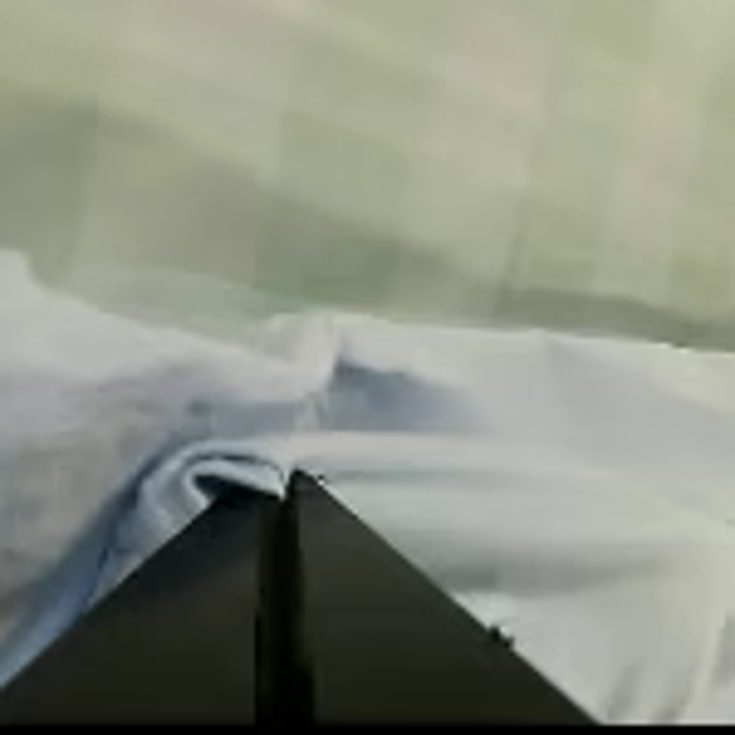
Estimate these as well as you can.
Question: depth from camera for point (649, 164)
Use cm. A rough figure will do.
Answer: 32 cm

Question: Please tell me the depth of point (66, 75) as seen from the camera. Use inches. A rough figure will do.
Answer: 7 in

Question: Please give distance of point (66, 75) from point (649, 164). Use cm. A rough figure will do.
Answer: 18 cm

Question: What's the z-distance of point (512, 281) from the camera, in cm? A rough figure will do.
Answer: 28 cm

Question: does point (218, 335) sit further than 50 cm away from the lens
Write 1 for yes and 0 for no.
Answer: 0

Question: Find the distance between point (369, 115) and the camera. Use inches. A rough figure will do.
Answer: 9 in

